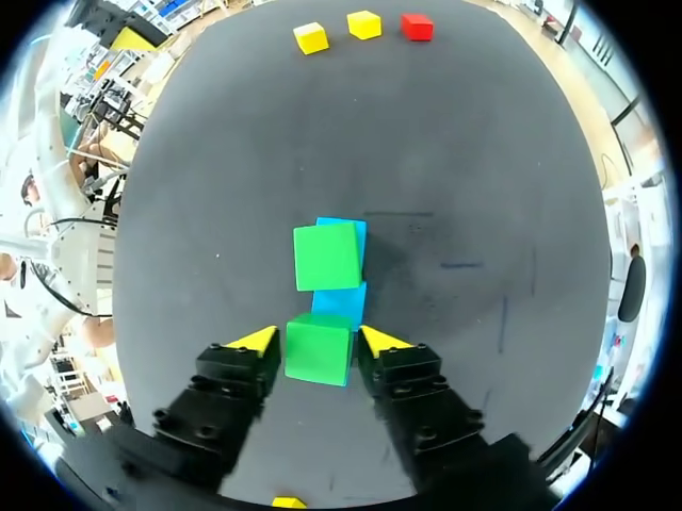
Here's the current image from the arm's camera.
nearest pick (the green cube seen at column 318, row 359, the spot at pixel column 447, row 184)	green cube seen at column 318, row 359
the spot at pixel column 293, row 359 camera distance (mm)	100
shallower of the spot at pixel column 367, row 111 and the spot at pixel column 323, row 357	spot at pixel column 323, row 357
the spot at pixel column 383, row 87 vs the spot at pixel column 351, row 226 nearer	spot at pixel column 351, row 226
